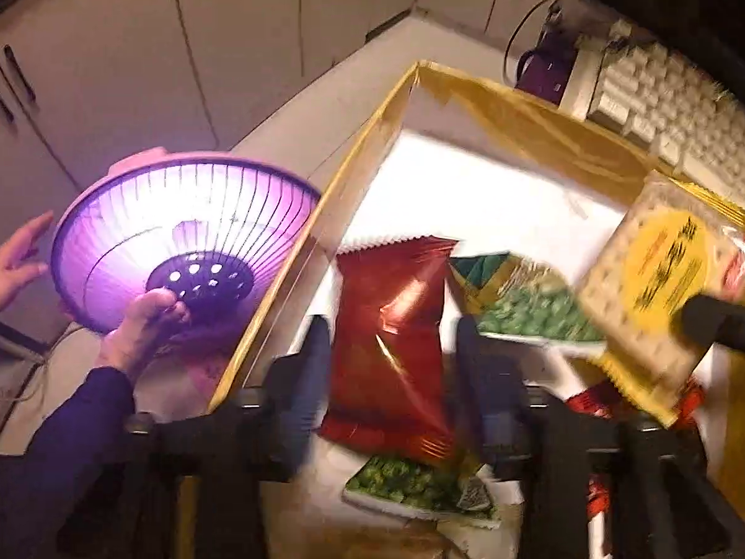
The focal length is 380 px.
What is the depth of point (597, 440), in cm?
6.2
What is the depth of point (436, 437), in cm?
9.3
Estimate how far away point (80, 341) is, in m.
0.705
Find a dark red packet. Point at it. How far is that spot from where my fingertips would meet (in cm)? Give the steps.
Where the fingertips would meet: at (392, 325), depth ≈ 13.1 cm
Dark red packet: at (387, 365), depth ≈ 10.4 cm
Ahead = object depth - fingertip depth = 10.4 - 13.1 = -2.7 cm
Right of the fingertips ≈ -0.1 cm
Down from the fingertips ≈ 0.5 cm
Total distance = √(ahead² + right² + down²) = √((-2.7)² + (-0.1)² + 0.5²) = 2.7 cm
